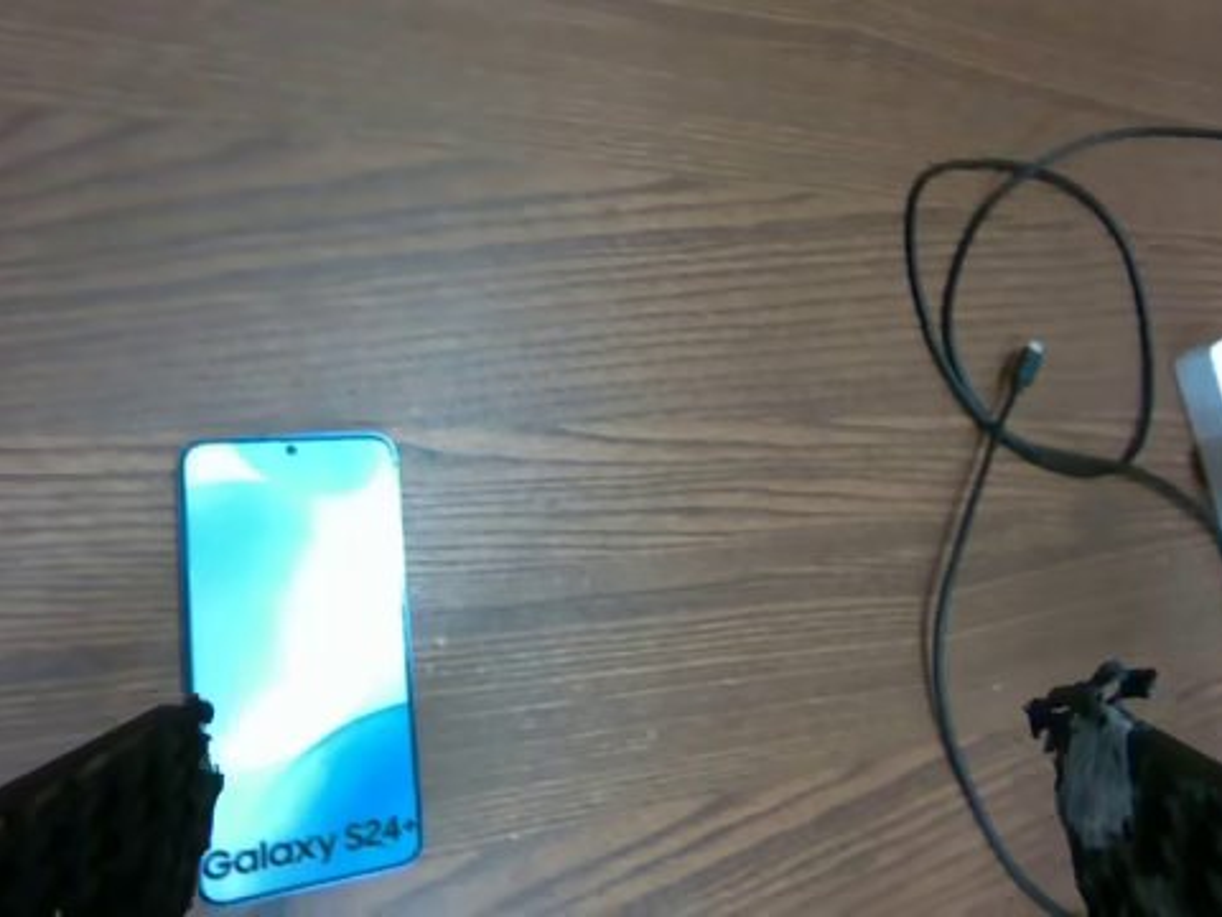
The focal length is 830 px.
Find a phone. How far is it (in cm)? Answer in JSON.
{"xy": [296, 640], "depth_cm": 29.4}
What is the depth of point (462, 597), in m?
0.327
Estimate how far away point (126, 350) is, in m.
0.296
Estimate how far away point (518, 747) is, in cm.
32.6
